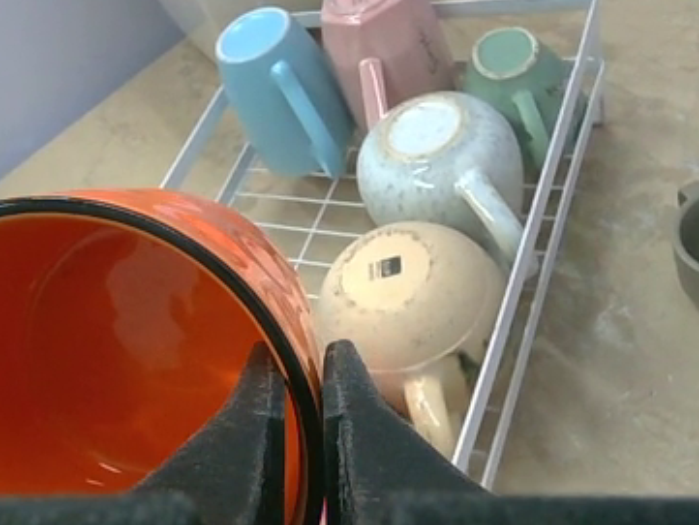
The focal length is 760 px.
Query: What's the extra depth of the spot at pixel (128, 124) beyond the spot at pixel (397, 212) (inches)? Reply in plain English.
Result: The spot at pixel (128, 124) is 14.5 inches farther back.
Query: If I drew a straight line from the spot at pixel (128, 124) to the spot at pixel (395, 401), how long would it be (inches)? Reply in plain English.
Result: Estimated: 21.3 inches.
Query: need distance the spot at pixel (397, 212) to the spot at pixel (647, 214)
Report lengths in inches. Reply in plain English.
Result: My estimate is 7.3 inches.
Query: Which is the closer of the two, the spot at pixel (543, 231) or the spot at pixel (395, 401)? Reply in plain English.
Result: The spot at pixel (395, 401) is the nearer one.
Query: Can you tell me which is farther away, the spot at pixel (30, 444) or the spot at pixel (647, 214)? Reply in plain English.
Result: Farther: the spot at pixel (647, 214)
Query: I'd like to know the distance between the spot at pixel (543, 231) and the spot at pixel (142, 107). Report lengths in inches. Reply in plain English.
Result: Somewhere around 19.2 inches.
